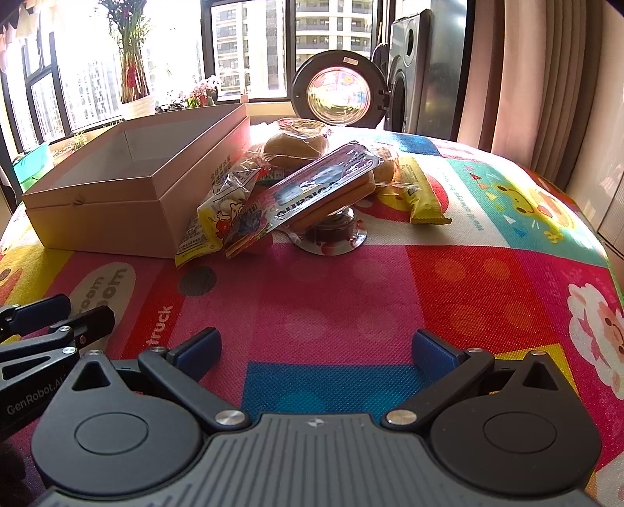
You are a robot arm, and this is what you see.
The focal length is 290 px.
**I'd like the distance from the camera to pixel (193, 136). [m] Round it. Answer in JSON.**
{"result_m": 0.30}

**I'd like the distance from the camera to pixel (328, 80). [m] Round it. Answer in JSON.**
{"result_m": 1.27}

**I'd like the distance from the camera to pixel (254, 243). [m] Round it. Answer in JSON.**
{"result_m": 0.20}

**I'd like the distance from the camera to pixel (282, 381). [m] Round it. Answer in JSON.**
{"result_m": 0.14}

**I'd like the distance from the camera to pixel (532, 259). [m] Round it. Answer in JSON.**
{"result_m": 0.20}

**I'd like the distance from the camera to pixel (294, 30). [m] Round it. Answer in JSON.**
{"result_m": 1.67}

